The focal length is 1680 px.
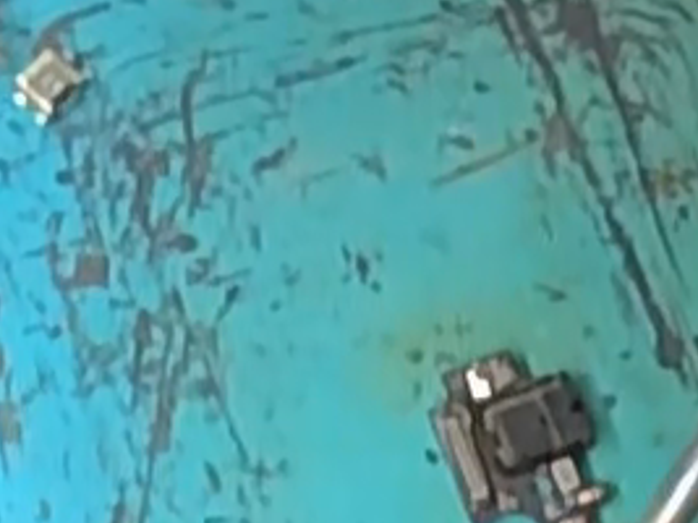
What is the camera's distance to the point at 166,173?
22.7 cm

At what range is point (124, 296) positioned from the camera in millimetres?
222

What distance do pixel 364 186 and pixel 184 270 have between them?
0.088 ft

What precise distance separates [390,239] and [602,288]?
29 millimetres

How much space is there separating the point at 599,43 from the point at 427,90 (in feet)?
0.082

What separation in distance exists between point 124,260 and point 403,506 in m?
0.050

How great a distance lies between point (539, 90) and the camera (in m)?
0.231

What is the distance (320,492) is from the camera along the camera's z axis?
0.216 meters

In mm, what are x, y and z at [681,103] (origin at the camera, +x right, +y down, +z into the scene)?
(46, -22, 231)

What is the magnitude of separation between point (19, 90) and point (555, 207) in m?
0.074

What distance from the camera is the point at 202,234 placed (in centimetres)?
22.5

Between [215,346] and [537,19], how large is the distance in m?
0.064

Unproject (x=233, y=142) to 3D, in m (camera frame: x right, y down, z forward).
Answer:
(-0.016, -0.016, 0.228)

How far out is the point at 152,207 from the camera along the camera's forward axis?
22.6cm

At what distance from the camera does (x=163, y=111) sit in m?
0.229

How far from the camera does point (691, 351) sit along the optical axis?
0.221m

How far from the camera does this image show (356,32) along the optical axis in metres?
0.234

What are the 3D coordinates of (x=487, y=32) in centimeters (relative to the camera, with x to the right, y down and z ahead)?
(1.9, -3.2, 23.3)
